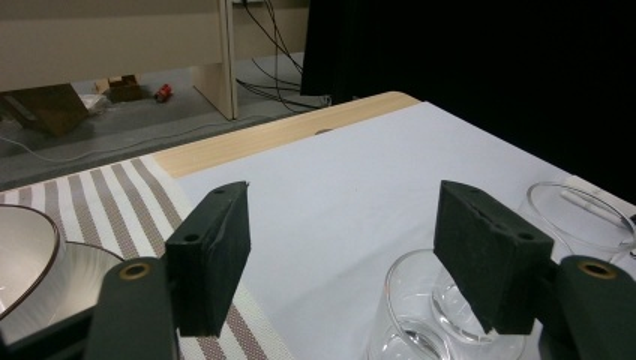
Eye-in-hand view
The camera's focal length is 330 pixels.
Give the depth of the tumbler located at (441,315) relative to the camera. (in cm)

24.8 cm.

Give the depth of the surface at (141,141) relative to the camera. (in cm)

159.8 cm.

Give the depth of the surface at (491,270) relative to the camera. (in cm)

7.6 cm.

